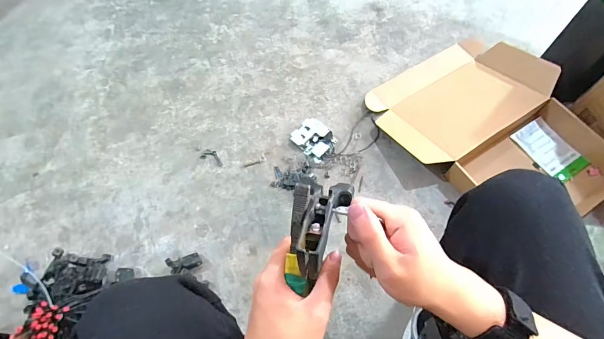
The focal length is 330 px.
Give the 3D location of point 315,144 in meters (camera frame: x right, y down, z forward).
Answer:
(0.038, -0.070, 0.933)

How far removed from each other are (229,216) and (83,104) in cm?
62.0

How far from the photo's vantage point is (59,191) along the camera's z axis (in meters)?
0.945

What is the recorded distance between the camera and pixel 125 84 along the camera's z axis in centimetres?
108.8

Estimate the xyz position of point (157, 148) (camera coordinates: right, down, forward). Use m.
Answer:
(-0.418, -0.062, 0.976)

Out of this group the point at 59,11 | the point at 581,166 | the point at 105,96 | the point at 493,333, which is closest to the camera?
the point at 493,333

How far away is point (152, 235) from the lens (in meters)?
0.883

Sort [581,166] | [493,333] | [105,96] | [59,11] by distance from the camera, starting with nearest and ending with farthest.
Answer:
[493,333] → [581,166] → [105,96] → [59,11]

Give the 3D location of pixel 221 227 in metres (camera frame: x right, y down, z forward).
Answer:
(-0.211, 0.151, 0.878)

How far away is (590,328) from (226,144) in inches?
33.64

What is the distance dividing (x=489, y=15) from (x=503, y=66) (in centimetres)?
28.1

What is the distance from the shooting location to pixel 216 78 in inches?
41.82

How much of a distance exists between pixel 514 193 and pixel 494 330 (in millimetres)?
149

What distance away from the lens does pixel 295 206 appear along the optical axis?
26.8 centimetres

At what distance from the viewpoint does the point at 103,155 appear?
38.68 inches

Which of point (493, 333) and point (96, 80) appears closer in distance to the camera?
point (493, 333)

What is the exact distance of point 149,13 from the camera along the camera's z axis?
1.211 m

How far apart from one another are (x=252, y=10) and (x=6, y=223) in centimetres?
97.8

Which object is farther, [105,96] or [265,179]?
[105,96]

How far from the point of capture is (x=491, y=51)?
1.015 meters

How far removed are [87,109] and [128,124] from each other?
0.153 metres

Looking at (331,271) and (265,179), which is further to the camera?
(265,179)

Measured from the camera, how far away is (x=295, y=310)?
10.91 inches
